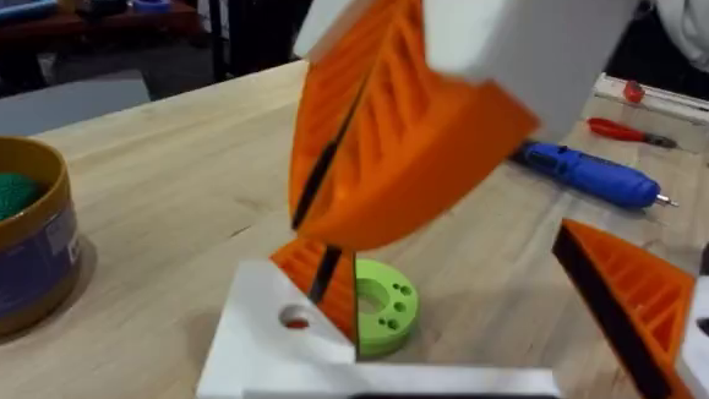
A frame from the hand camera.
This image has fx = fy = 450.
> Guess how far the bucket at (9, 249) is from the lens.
273 mm
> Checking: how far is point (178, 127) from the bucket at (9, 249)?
343 mm
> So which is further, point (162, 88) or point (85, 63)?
point (162, 88)
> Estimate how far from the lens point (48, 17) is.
1184 mm
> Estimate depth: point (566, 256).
129 mm
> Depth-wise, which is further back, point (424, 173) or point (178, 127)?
point (178, 127)
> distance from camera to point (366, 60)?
150 mm
